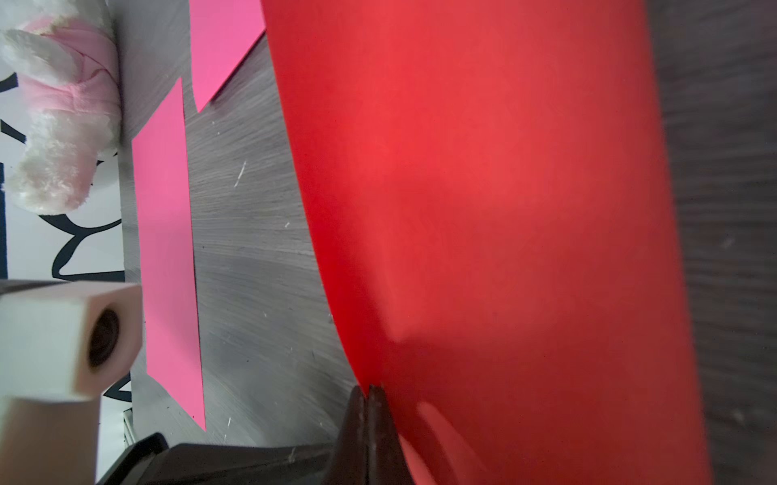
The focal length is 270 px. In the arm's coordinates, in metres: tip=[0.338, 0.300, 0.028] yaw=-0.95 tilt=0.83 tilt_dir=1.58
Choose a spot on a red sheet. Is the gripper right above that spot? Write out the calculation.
Red sheet: pixel (473, 122)
Spot straight below the gripper: (392, 389)
Offset right in the image ~ 0.032 m
Offset up in the image ~ 0.083 m
Image right, in the arm's axes = (cos(yaw), sin(yaw)) = (cos(-0.95), sin(-0.95)) = (0.582, -0.813)
Image up, in the arm's axes = (-sin(yaw), cos(yaw)) = (0.813, 0.582)
Move = offset right * image right + offset up * image up = 0.032 * (0.582, -0.813) + 0.083 * (0.813, 0.582) = (0.086, 0.022) m
Goal = tip + move = (0.338, 0.300) + (0.086, 0.022) = (0.424, 0.322) m
Length of the move = sqrt(0.086**2 + 0.022**2) = 0.089 m
Lined up (within 0.02 m)? 0.089 >= 0.02, so no
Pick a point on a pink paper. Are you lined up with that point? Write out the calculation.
Pink paper: pixel (160, 162)
Spot straight below the gripper: (392, 389)
Offset right in the image ~ -0.296 m
Offset up in the image ~ 0.126 m
Image right, in the arm's axes = (cos(yaw), sin(yaw)) = (cos(-0.95), sin(-0.95)) = (0.582, -0.813)
Image up, in the arm's axes = (-sin(yaw), cos(yaw)) = (0.813, 0.582)
Move = offset right * image right + offset up * image up = -0.296 * (0.582, -0.813) + 0.126 * (0.813, 0.582) = (-0.070, 0.314) m
Goal = tip + move = (0.338, 0.300) + (-0.070, 0.314) = (0.268, 0.614) m
Length of the move = sqrt((-0.070)**2 + 0.314**2) = 0.322 m
Lined up (within 0.02 m)? 0.322 >= 0.02, so no
